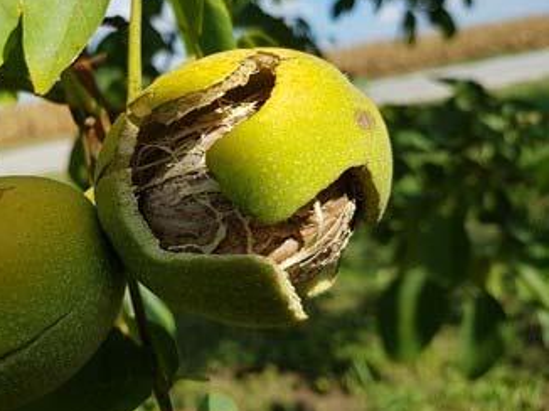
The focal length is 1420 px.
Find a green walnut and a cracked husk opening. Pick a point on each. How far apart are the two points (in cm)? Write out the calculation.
Green walnut: at (245, 184), depth ≈ 23.5 cm
Cracked husk opening: at (202, 199), depth ≈ 24.7 cm
Difference across the image ≈ 0.7 cm
Depth difference = 24.7 − 23.5 = 1.2 cm
Total distance = √(difference across the image² + depth difference²) = √(0.7² + 1.2²) = 1.4 cm
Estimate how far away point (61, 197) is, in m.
0.252
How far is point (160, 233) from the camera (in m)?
0.248
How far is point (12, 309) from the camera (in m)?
0.238
